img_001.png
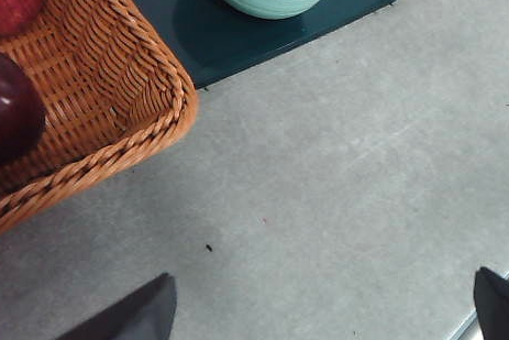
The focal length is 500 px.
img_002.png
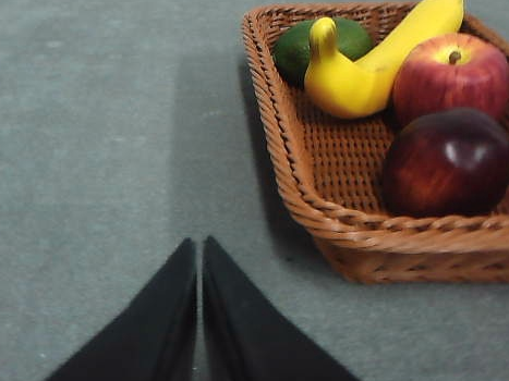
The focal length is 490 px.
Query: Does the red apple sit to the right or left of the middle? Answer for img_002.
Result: Right.
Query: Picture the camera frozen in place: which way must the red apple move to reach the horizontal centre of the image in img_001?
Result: Right.
